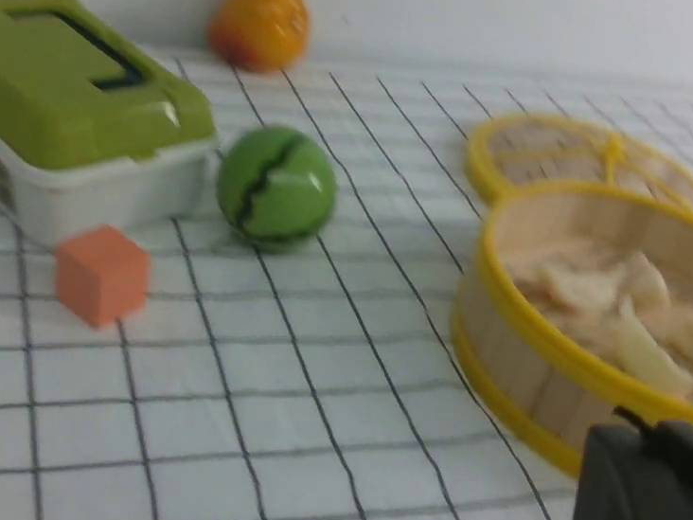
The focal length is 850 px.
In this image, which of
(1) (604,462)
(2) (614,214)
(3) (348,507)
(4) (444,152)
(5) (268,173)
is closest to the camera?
(1) (604,462)

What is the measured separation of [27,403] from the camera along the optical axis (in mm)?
392

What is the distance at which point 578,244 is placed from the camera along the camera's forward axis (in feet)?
1.92

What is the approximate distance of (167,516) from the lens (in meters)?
0.36

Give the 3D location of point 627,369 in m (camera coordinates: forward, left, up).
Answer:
(0.483, -0.155, -0.061)

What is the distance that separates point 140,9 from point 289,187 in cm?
32.7

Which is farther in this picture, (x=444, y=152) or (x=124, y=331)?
(x=444, y=152)

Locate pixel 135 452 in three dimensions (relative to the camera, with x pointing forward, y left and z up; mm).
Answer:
(388, 97, -88)

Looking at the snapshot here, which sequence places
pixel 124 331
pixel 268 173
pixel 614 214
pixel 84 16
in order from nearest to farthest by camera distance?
pixel 124 331 → pixel 268 173 → pixel 84 16 → pixel 614 214

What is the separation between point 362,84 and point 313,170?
0.997 ft

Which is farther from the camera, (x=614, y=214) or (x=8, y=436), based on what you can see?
(x=614, y=214)

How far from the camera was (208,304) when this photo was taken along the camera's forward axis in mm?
484

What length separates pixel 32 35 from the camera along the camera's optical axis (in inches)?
19.89

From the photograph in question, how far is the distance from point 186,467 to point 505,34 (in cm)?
62.9

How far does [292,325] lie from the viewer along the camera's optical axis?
489 millimetres

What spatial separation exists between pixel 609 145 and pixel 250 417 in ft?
1.40

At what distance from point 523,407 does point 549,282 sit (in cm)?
9.0

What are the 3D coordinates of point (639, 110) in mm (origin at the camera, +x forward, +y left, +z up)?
(913, -305, 156)

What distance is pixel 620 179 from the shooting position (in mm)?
682

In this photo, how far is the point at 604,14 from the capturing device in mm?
901

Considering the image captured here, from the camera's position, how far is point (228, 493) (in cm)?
38.3

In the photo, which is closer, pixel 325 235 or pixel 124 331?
pixel 124 331

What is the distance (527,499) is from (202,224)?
258 mm
